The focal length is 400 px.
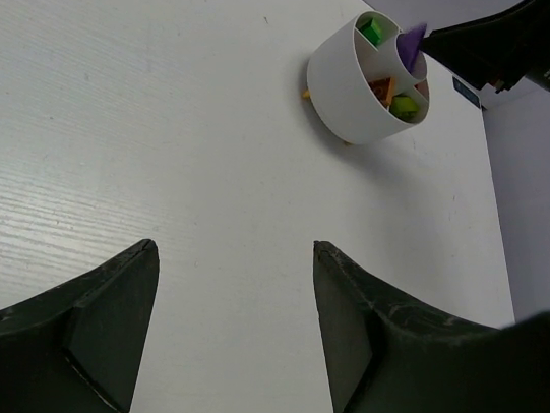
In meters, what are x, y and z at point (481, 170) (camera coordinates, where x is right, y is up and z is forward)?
(0.406, 0.071, 0.810)

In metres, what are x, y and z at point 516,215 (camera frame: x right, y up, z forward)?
(0.489, -0.017, 0.835)

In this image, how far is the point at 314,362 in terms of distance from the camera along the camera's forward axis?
42.3cm

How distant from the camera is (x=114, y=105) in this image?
1.134 ft

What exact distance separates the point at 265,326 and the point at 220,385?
72mm

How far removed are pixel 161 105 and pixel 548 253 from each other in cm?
76.1

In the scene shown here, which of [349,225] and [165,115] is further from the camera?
[349,225]

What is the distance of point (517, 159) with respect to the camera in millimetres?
864

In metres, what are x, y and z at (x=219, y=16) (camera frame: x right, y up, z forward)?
(-0.065, 0.219, 0.454)

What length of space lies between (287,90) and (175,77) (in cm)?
15.6

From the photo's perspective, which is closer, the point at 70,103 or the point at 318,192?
the point at 70,103

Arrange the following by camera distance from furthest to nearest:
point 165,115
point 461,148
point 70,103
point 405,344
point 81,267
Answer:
point 461,148, point 165,115, point 70,103, point 81,267, point 405,344

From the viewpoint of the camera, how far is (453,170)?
735 mm

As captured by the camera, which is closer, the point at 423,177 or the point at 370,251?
the point at 370,251

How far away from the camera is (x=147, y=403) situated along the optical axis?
306 millimetres

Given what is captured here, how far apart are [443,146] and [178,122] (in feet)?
1.724

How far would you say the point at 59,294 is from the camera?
0.292 feet

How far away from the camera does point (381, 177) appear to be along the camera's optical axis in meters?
0.584

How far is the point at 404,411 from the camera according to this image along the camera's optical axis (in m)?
0.067

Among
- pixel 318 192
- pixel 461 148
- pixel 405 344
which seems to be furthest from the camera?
pixel 461 148

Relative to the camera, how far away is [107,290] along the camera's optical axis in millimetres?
95

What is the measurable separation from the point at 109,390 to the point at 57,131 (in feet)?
0.891

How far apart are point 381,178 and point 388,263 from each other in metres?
0.123
